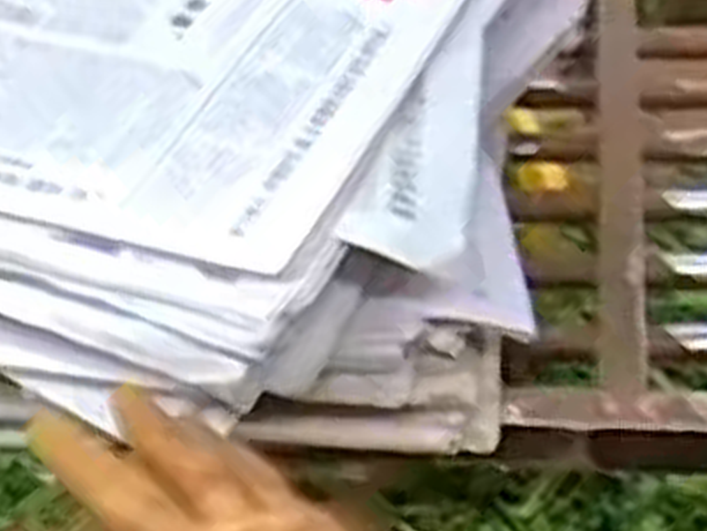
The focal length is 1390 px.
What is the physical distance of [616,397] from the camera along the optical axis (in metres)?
0.742

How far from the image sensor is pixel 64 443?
1.635 ft

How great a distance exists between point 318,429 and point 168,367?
0.102m

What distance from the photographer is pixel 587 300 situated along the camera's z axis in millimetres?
804

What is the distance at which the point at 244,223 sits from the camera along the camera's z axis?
67.3 cm

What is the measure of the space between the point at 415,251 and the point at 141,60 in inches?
7.91

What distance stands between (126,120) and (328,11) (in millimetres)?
146

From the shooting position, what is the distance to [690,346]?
31.09 inches

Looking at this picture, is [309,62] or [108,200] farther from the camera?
[309,62]

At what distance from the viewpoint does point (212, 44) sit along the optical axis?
78.7 centimetres

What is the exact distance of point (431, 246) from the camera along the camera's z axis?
0.699 m

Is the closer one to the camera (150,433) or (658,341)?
(150,433)

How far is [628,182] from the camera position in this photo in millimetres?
884

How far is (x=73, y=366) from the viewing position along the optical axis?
664mm

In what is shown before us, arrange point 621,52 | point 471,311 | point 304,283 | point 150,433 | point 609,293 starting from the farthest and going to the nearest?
1. point 621,52
2. point 609,293
3. point 471,311
4. point 304,283
5. point 150,433

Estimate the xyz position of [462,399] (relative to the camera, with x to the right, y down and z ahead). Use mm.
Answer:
(56, 68, 709)

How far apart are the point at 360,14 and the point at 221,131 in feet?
0.432

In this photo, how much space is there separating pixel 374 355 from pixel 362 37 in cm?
19.0

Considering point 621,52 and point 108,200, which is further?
point 621,52

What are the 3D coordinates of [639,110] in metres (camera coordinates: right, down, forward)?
(0.198, -0.108, 0.958)

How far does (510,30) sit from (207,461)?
44.5cm

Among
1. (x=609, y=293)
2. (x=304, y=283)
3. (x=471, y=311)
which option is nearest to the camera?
(x=304, y=283)

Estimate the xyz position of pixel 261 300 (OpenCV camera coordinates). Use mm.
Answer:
(-42, 16, 638)
